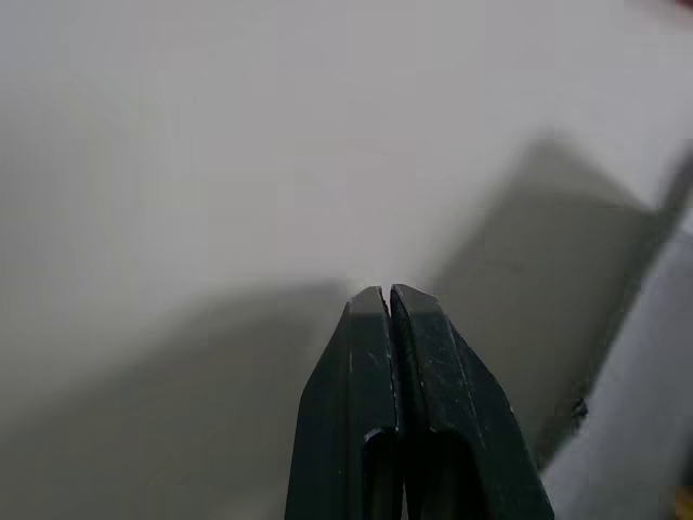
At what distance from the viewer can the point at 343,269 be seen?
12.4cm

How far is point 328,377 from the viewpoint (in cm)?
6.8

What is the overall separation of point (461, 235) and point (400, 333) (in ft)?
0.24

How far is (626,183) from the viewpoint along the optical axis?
17.0 centimetres

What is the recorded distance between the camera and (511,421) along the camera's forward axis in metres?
0.06

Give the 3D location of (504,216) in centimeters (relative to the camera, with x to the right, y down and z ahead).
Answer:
(5.5, -1.6, 15.0)

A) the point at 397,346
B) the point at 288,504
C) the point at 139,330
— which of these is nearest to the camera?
the point at 288,504

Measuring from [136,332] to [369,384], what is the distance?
0.07 m

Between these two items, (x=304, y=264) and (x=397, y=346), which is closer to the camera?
(x=397, y=346)

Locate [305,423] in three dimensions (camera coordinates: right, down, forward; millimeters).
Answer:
(-6, 24, 63)

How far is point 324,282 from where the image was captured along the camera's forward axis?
0.395 ft

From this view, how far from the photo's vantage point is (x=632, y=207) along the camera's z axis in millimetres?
164

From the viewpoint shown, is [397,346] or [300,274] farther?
[300,274]

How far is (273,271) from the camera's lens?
0.12m

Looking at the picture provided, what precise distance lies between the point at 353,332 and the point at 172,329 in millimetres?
53

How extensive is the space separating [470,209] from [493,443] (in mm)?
102

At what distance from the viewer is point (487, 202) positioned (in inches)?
5.96

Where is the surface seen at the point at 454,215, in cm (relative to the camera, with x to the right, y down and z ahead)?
(3.6, -1.6, 14.4)

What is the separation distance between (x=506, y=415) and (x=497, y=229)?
96mm

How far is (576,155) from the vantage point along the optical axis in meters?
0.17

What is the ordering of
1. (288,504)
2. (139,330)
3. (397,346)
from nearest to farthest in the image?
1. (288,504)
2. (397,346)
3. (139,330)
